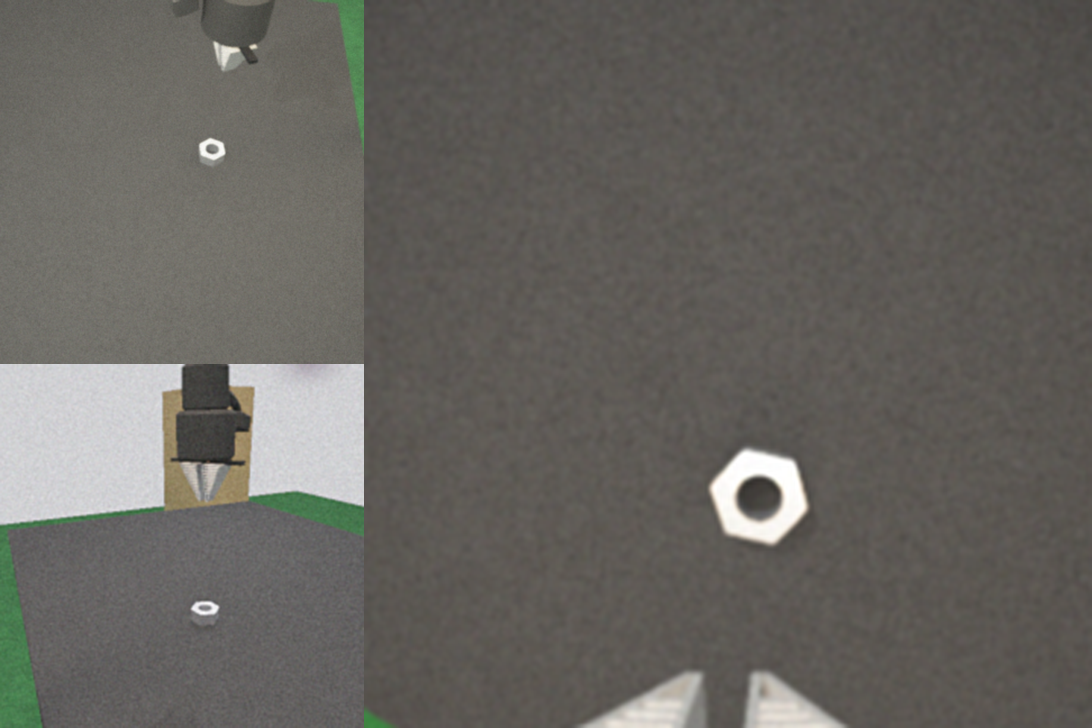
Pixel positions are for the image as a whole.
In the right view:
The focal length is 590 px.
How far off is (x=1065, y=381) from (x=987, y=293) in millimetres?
63

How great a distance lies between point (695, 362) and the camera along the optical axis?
289 millimetres

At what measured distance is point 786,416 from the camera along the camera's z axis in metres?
0.286

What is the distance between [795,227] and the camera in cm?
28.6

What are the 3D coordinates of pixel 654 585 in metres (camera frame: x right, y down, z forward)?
(-0.040, 0.114, 0.291)

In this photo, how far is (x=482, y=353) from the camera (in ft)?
0.975

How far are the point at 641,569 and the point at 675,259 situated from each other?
159 mm

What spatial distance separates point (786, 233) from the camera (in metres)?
0.286

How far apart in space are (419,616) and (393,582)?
2.6 cm

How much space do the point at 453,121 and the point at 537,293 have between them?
121mm

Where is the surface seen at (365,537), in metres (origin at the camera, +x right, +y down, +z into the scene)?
(-0.223, 0.093, 0.304)

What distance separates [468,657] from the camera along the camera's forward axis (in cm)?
30.0

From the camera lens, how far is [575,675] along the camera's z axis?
295 mm

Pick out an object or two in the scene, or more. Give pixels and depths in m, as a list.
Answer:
- nut [757, 519]: 0.274 m

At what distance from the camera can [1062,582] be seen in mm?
275
